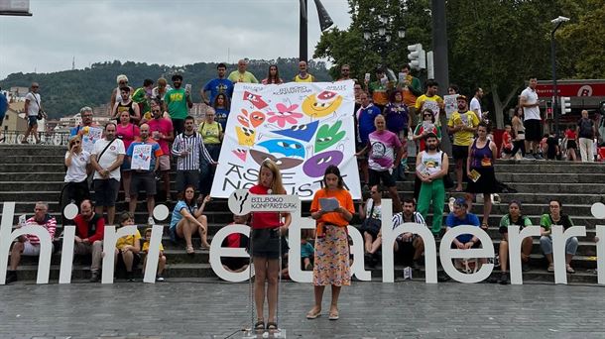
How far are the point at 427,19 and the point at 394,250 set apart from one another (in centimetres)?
3769

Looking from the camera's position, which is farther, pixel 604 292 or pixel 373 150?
pixel 373 150

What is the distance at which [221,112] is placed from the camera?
13.0m

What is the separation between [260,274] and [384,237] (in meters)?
3.38

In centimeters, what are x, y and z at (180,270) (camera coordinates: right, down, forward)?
(-196, 161, 966)

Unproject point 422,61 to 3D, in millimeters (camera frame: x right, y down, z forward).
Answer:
(3278, -2952, 16547)

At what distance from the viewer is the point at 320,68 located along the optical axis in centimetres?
7331

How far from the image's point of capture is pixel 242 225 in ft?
31.0

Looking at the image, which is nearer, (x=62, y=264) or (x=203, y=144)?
(x=62, y=264)

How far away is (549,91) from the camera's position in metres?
35.0

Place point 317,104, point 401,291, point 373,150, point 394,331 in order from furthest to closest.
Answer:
point 317,104 → point 373,150 → point 401,291 → point 394,331

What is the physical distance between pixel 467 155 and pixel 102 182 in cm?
694

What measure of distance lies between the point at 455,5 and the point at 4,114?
35782 mm

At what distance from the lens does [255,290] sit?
6523mm

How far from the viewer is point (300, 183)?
11086mm

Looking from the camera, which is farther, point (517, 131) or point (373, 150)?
point (517, 131)

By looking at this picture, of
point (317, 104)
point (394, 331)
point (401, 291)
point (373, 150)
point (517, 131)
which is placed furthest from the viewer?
point (517, 131)

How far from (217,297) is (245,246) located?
1782 mm

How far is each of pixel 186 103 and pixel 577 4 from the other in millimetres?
33929

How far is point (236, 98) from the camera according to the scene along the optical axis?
44.5 ft

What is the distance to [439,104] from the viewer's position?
12.8m

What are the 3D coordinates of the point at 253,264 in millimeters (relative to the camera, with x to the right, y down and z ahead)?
(-546, 1054, 6711)

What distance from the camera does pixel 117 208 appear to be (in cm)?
1141
